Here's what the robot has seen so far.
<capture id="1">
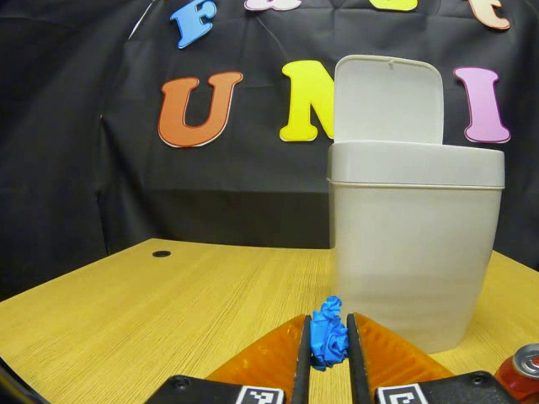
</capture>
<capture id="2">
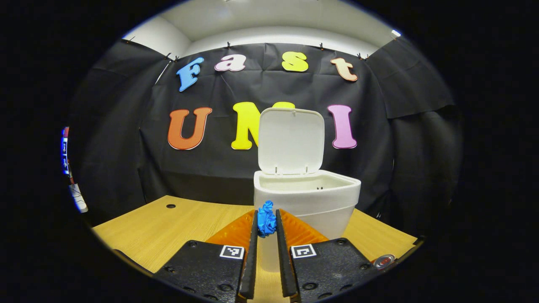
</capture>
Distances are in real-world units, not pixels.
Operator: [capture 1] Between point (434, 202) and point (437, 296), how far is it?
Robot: 11.8 cm
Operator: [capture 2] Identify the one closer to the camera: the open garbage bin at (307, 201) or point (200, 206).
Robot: the open garbage bin at (307, 201)
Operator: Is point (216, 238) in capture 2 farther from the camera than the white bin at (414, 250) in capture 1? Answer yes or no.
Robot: no
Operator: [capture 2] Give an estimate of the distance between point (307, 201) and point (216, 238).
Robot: 12.5 cm
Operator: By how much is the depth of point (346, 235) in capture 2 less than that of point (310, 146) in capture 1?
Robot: 40.2 cm
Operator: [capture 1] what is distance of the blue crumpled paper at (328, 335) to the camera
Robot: 11.9 cm
